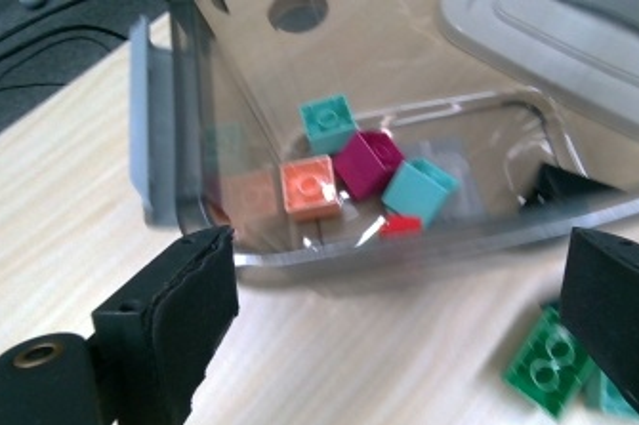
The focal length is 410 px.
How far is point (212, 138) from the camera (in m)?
0.162
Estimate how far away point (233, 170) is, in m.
0.178
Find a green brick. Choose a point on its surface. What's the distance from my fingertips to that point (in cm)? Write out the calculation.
Where the fingertips would meet: pixel (399, 252), depth ≈ 11.2 cm
Green brick: pixel (552, 364), depth ≈ 21.6 cm
Forward = object depth - fingertip depth = 21.6 - 11.2 = 10.4 cm
Right of the fingertips ≈ 9.1 cm
Down from the fingertips ≈ 6.6 cm
Distance = √(forward² + right² + down²) = √(10.4² + 9.1² + 6.6²) = 15.3 cm
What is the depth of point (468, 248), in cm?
12.7
